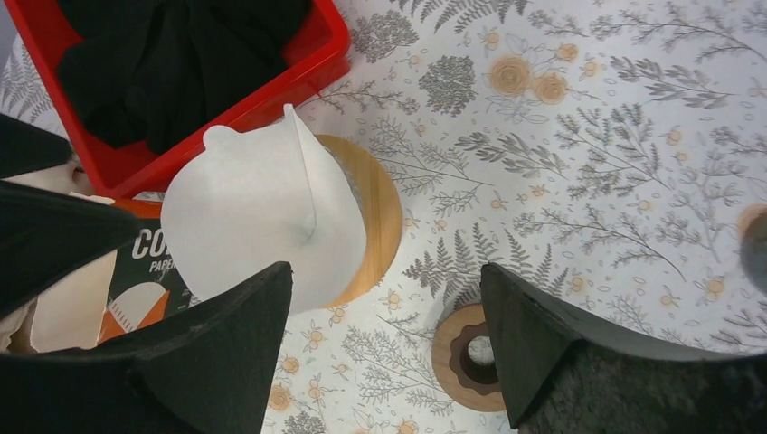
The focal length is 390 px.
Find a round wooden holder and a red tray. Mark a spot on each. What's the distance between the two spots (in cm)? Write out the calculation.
Round wooden holder: at (467, 380), depth ~ 36.2 cm
Red tray: at (126, 171), depth ~ 41.0 cm
Gap in the image plane ~ 40.3 cm
Depth gap = 41.0 - 36.2 = 4.8 cm
Total distance = sqrt(gap in the image plane**2 + depth gap**2) = sqrt(40.3**2 + 4.8**2) = 40.6 cm
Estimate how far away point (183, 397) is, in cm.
7.1
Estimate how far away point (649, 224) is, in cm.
36.1
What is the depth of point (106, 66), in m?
0.410
